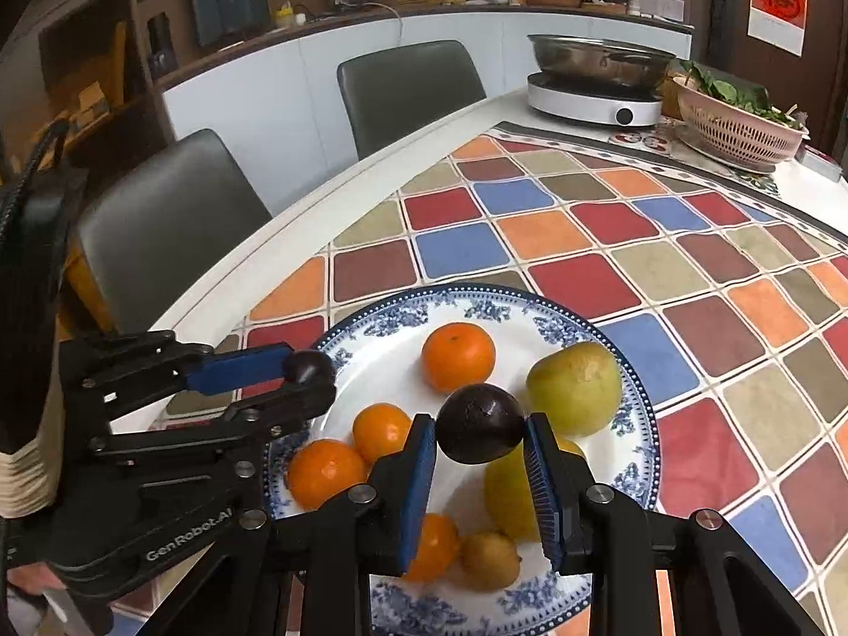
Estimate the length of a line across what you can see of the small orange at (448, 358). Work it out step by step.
True size: about 4.1 cm
Edge pixels: (422, 367), (493, 343)
Size in pixels = sqrt((493 - 422)^2 + (367 - 343)^2) = 75 px
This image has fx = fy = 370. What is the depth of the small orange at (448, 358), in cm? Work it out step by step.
Depth = focal length * true size / size in pixels = 370 * 4.1 / 75 = 20.2 cm
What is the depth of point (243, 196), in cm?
59.0
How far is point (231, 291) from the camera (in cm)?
29.3
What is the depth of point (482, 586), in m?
0.132
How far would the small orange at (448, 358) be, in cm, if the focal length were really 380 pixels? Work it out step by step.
Depth = focal length * true size / size in pixels = 380 * 4.1 / 75 = 20.8 cm
